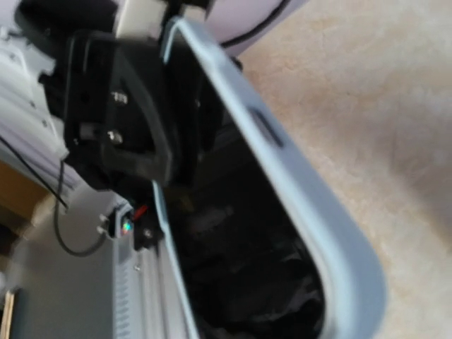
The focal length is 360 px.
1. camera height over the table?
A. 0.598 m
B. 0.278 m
B
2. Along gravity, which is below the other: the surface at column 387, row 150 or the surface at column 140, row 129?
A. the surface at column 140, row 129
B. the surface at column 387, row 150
B
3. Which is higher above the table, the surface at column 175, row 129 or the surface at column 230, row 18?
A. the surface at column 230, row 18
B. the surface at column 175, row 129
B
